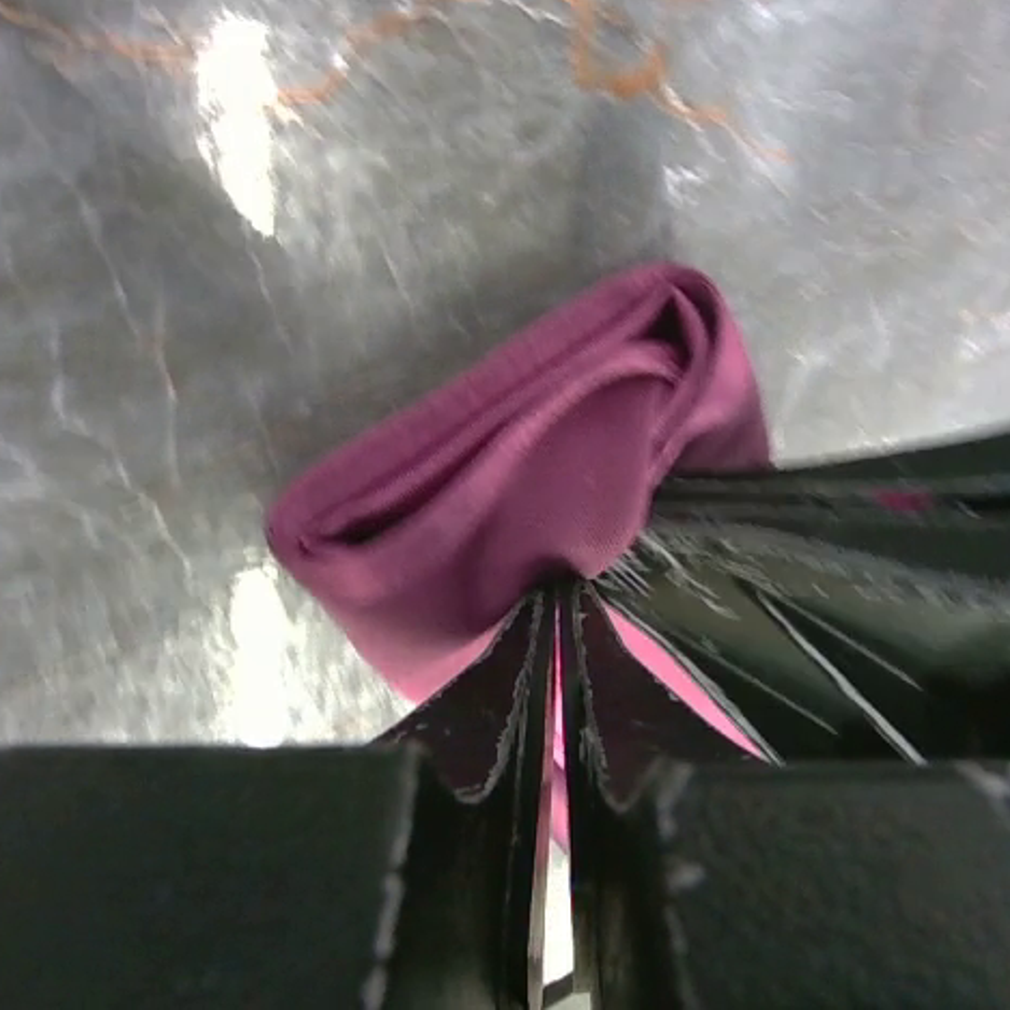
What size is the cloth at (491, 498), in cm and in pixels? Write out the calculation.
Physical span ≈ 7.9 cm
Opposite edges: (329, 610), (735, 330)
Span in pixels = √((735 - 329)² + (610 - 330)²) = 493 px
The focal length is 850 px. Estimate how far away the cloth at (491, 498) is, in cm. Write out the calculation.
Distance from the camera = focal length · physical span / span in pixels = 850 · 7.9 / 493 = 13.6 cm
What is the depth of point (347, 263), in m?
0.111
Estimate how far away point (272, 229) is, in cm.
10.3
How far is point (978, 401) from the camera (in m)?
0.240
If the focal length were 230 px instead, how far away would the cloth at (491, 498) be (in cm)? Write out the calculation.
Distance from the camera = focal length · physical span / span in pixels = 230 · 7.9 / 493 = 3.7 cm
